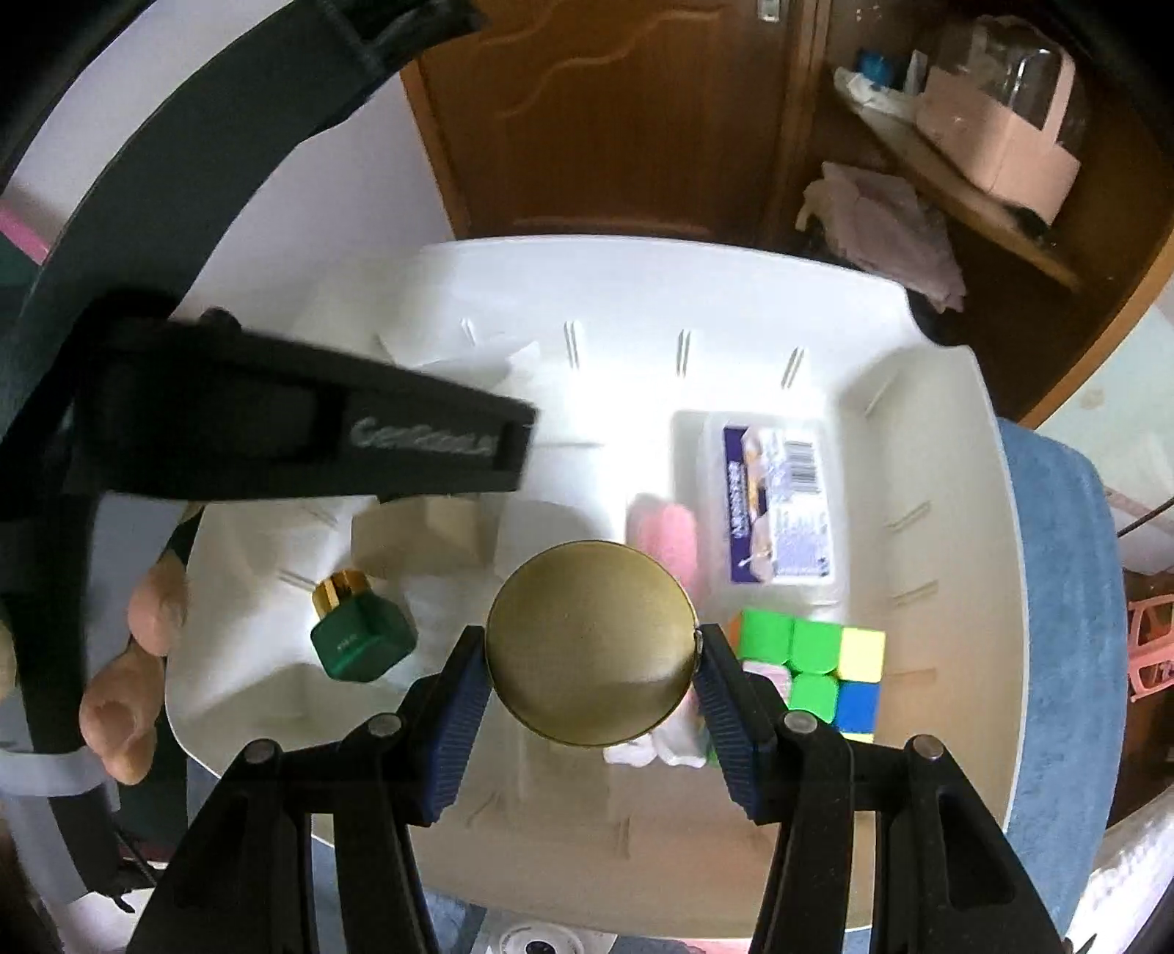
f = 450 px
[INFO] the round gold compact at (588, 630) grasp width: 0.05 meters
